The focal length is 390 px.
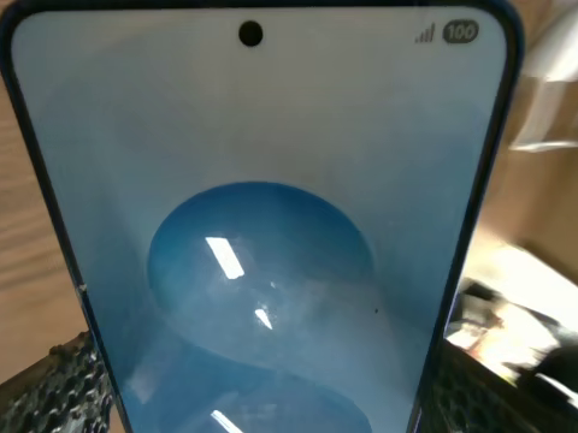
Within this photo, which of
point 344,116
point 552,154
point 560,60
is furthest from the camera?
point 552,154

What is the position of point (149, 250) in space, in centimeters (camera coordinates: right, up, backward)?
(-2.6, -0.6, -7.3)

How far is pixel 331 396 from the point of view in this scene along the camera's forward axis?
0.297 feet

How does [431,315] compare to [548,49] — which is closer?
[431,315]

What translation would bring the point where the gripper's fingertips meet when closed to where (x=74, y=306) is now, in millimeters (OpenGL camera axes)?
(-99, -9, -88)

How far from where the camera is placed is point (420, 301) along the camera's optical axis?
0.253 feet

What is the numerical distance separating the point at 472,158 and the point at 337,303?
36mm

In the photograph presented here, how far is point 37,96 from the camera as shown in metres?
0.06

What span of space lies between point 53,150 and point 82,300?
0.03m

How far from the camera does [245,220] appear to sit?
0.229 feet

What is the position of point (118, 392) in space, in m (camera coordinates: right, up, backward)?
(-0.040, -0.042, -0.091)

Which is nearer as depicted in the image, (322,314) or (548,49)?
(322,314)

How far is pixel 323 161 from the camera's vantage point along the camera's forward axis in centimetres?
6.4

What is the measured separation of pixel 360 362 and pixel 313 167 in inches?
1.83

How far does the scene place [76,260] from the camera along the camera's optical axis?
0.241 feet

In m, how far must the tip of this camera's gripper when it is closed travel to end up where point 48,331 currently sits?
0.14

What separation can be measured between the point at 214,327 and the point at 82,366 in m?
0.03

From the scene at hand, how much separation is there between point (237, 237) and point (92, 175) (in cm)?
2.7

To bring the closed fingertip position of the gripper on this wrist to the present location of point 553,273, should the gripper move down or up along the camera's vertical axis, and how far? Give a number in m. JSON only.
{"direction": "down", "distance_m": 0.079}

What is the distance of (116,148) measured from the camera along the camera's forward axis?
63mm

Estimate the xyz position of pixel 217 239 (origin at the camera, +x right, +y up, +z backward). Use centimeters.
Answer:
(-1.3, -0.4, -7.2)

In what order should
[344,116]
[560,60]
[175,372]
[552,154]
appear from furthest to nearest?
[552,154] > [560,60] > [175,372] > [344,116]

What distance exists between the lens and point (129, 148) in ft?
0.21

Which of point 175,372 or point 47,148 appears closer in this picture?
point 47,148

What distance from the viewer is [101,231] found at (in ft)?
0.23

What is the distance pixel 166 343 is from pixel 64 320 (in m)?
0.13

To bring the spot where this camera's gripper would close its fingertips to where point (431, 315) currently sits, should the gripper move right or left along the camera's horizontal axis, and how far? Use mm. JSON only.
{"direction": "right", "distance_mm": 32}
